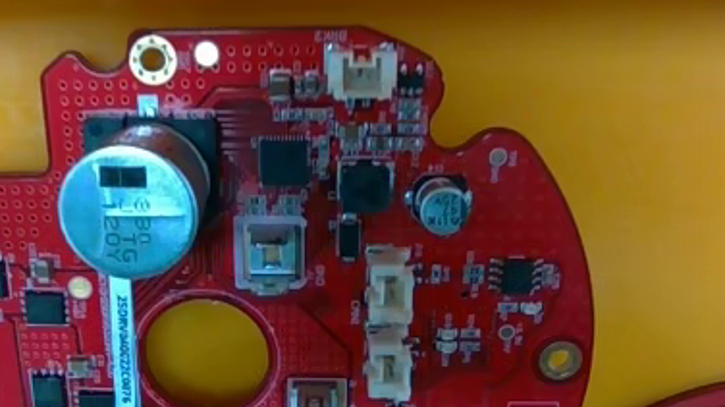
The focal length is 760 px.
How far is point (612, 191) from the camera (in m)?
0.115
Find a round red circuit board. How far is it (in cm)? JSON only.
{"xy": [483, 313], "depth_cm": 10.6}
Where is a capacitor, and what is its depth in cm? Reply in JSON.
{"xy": [145, 197], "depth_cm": 8.7}
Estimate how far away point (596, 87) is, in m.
0.110
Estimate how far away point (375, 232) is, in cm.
10.3
